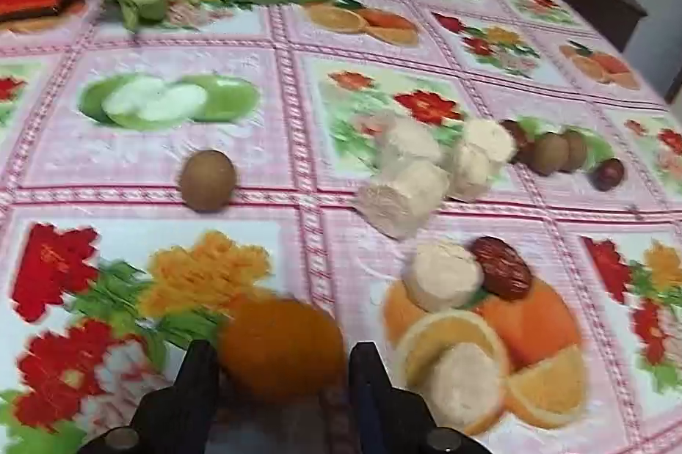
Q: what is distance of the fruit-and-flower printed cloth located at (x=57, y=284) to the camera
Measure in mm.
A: About 136 millimeters from the camera.
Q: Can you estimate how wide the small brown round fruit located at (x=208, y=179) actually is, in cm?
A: Something like 1.9 centimeters.
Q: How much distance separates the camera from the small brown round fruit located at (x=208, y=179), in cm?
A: Roughly 15.3 centimeters from the viewpoint.
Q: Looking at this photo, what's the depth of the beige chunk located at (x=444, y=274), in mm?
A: Roughly 146 millimeters.
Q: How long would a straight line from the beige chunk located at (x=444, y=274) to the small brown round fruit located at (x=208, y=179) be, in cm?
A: Roughly 8.7 centimeters in a straight line.
